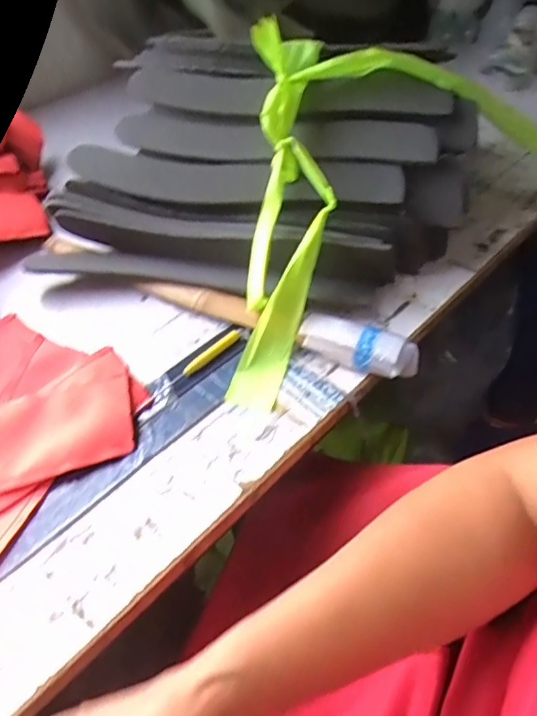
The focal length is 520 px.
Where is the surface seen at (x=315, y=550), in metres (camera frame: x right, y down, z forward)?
(0.050, 0.207, 0.553)

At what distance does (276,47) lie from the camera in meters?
0.61

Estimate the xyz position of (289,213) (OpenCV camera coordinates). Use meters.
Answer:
(0.023, -0.164, 0.587)

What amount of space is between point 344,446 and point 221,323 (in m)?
0.52

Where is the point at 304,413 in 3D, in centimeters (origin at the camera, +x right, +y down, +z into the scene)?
(3.5, 5.4, 50.0)

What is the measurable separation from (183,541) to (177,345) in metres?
0.27

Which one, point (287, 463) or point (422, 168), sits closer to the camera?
point (287, 463)

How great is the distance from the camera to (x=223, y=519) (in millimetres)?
441

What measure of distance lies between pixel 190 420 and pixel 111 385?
0.09 metres

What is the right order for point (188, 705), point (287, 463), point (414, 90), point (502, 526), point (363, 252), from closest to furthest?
point (188, 705) → point (502, 526) → point (287, 463) → point (363, 252) → point (414, 90)

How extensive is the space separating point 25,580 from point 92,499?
7.8 cm

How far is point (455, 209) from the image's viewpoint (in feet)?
2.11

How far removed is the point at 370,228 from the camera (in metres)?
0.57

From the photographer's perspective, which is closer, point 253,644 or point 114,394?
point 253,644

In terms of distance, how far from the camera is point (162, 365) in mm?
640

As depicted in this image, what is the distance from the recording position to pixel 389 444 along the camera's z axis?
1006mm

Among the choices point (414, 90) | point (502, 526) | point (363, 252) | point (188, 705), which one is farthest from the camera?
point (414, 90)

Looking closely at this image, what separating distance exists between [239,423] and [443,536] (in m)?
0.24

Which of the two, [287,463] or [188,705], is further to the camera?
[287,463]

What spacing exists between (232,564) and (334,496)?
142mm

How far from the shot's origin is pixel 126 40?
96.2 cm

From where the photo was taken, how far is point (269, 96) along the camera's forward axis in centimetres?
59.5

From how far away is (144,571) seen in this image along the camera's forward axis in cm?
40.7
